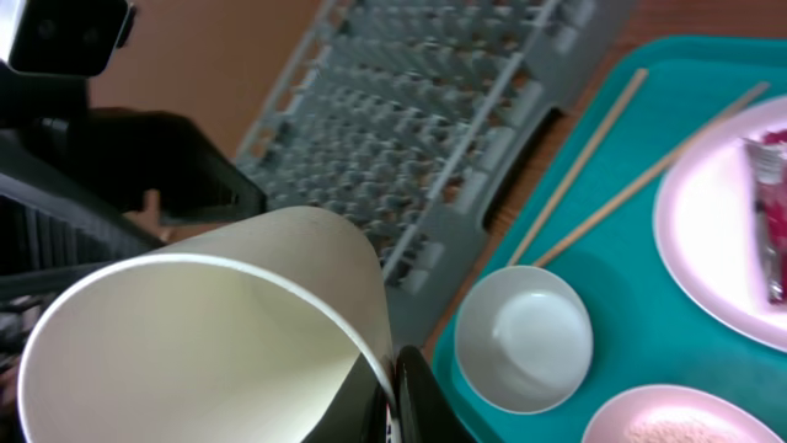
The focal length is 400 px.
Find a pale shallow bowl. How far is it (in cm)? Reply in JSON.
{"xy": [523, 320], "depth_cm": 37.5}
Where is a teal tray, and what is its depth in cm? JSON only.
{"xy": [662, 343], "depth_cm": 30.4}
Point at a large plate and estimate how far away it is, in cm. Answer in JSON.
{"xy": [703, 215], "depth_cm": 30.9}
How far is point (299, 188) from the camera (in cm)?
69.9
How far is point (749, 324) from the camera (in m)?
0.270
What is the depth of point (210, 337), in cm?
12.5
